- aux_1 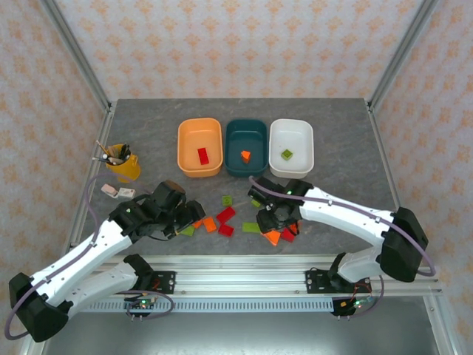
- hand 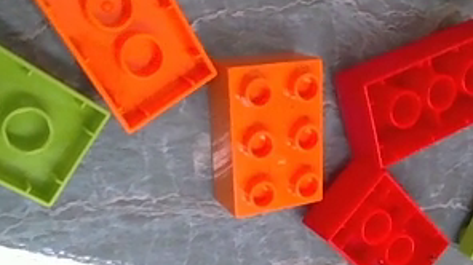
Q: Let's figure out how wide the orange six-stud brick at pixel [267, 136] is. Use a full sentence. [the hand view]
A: The true width of the orange six-stud brick at pixel [267, 136] is 35 millimeters.
